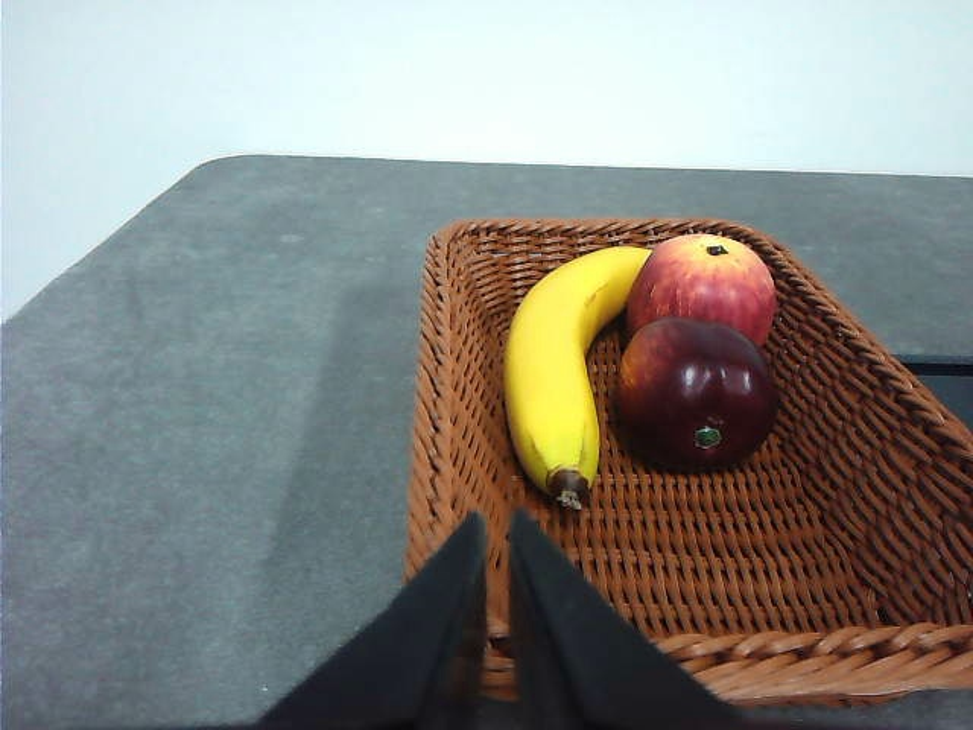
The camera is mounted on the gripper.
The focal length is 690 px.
**Is the dark purple fruit at (697, 394) small enough across to fit a 2.8cm opening? Reply YES or NO.**
NO.

**How distant is the red-orange apple at (704, 277) from the banana at (552, 417) in cm?**
Roughly 10.7cm.

**What's the depth of the dark purple fruit at (697, 394) in this frame in cm?**
Roughly 27.0cm.

**If I drew a straight line from the wicker basket at (801, 574) to the dark purple fruit at (697, 394), how long would it be in cm?**
Roughly 7.5cm.

**Between the red-orange apple at (704, 277) and the banana at (552, 417), which is at greater depth?**
The red-orange apple.

